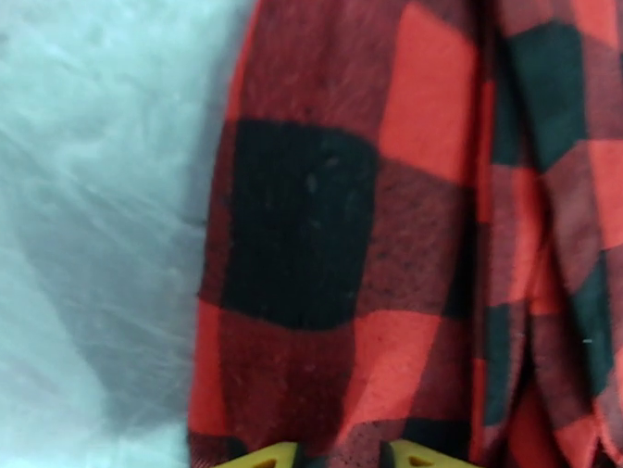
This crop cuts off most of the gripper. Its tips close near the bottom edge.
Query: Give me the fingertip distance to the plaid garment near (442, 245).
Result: 0.061 meters
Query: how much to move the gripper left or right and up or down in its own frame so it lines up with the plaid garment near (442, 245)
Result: 0.025 meters to the right / 0.040 meters up
